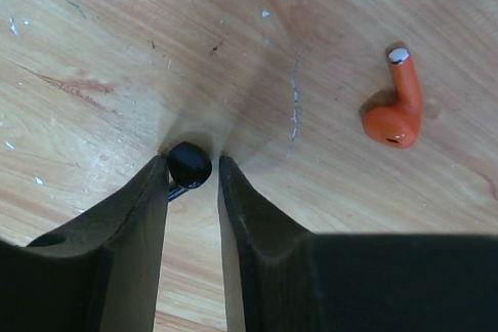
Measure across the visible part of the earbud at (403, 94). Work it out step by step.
Actual size: about 2.5 cm
Edges: (384, 144), (414, 67)
Apparent size = sqrt((414 - 384)^2 + (144 - 67)^2) = 83 px
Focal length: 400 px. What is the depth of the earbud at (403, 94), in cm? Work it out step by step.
Depth = focal length * actual size / apparent size = 400 * 2.5 / 83 = 12.0 cm
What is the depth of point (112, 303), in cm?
6.8
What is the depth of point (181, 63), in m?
0.121
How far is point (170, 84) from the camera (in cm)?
12.7
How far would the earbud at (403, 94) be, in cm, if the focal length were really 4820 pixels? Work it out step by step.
Depth = focal length * actual size / apparent size = 4820 * 2.5 / 83 = 145.2 cm
